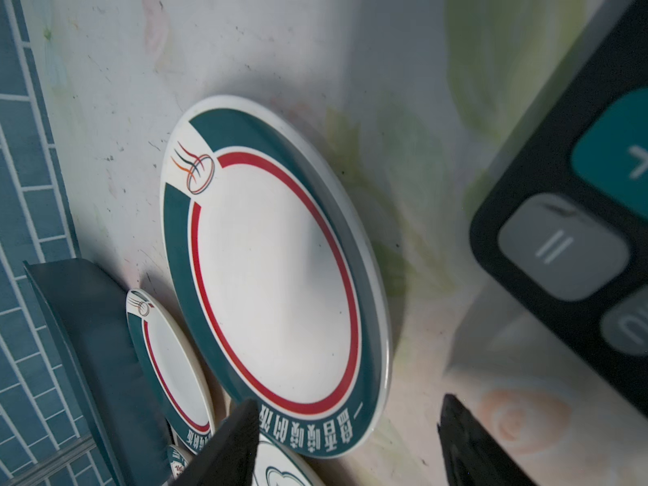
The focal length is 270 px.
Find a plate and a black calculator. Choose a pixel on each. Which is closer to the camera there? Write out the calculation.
Plate: pixel (272, 262), depth ≈ 14.9 cm
Black calculator: pixel (599, 225), depth ≈ 5.8 cm
Comparison: 5.8 < 14.9
Answer: black calculator
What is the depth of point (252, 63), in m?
0.128
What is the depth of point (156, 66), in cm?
18.0
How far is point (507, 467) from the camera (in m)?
0.064
